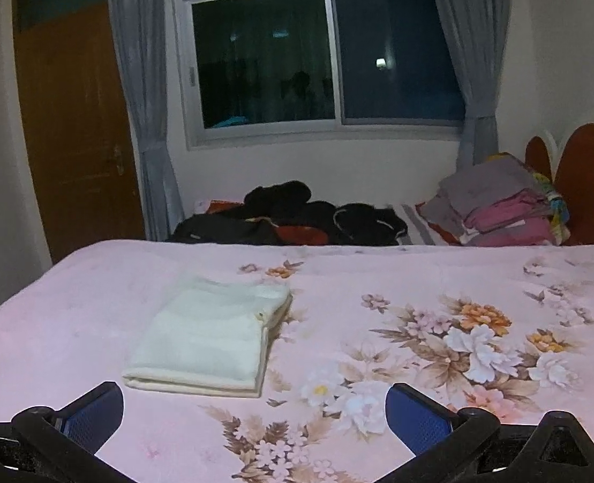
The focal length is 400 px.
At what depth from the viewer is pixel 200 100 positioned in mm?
2280

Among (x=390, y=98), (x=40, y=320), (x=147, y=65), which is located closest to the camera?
(x=40, y=320)

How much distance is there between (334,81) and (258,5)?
2.130 feet

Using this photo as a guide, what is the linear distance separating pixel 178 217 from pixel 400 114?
1.465 metres

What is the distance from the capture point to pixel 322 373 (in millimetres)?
507

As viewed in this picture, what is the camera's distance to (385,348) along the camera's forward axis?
0.554 metres

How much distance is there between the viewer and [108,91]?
2.187 metres

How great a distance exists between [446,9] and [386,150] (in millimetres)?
949

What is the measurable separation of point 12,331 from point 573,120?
236.6 cm

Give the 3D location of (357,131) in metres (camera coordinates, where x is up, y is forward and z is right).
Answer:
(0.647, 2.274, 0.360)

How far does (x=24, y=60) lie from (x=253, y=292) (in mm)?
2682

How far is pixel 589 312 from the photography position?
1.995 ft

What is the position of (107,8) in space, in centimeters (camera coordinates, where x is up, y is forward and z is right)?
(152.0, 200.9, -112.8)

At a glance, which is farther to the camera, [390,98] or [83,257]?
[390,98]

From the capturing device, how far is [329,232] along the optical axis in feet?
5.414

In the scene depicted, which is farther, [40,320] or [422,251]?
[422,251]

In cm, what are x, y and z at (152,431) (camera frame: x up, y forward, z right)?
(-21.6, 39.9, -16.3)

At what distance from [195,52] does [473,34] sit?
1631 millimetres

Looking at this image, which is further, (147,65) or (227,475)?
(147,65)

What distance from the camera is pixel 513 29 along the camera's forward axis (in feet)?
6.323

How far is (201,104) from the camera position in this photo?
7.543 feet

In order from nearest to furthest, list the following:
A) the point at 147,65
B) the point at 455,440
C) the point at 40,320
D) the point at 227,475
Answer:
the point at 455,440 < the point at 227,475 < the point at 40,320 < the point at 147,65

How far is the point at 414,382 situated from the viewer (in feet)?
1.566
